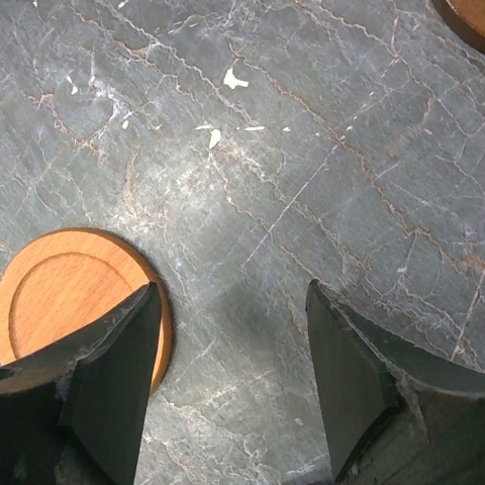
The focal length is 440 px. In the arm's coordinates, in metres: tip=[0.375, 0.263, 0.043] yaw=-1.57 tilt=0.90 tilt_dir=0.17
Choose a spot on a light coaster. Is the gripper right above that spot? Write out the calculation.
Light coaster: at (69, 297)
Spot straight below the gripper: (251, 284)
Offset right in the picture ≈ -0.083 m
Offset up in the picture ≈ -0.007 m
Picture right, in the arm's axes = (cos(yaw), sin(yaw)) = (cos(-1.57), sin(-1.57)) = (0.001, -1.000)
Picture up, in the arm's axes = (-sin(yaw), cos(yaw)) = (1.000, 0.001)
Move = offset right · picture right + offset up · picture up = -0.083 · (0.001, -1.000) + (-0.007) · (1.000, 0.001) = (-0.007, 0.083) m
Target = tip + move = (0.375, 0.263) + (-0.007, 0.083) = (0.368, 0.346) m
Length of the move = √((-0.007)² + 0.083²) = 0.083 m
Lined up (within 0.02 m)? 0.083 ≥ 0.02, so no
